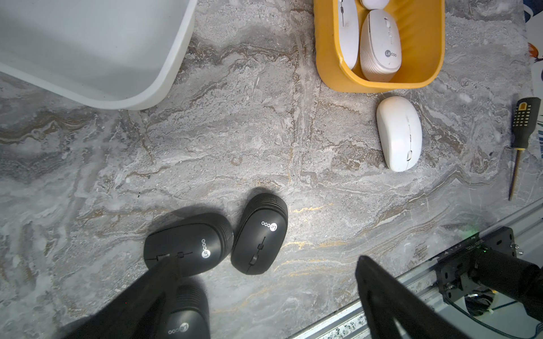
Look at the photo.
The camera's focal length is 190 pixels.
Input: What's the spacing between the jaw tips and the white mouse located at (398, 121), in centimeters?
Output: 28.2 cm.
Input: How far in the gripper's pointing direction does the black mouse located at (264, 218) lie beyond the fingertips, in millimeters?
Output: 111 mm.
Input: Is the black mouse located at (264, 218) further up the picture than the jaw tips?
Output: Yes.
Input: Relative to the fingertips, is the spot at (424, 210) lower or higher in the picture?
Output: Higher.
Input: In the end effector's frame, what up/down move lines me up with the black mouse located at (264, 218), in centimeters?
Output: Down by 6.9 cm.
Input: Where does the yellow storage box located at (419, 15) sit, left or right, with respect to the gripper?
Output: Right.
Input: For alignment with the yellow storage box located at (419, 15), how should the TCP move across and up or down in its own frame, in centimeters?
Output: Right by 20.7 cm, up by 13.9 cm.
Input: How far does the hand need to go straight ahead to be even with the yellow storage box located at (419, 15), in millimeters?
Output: 253 mm.
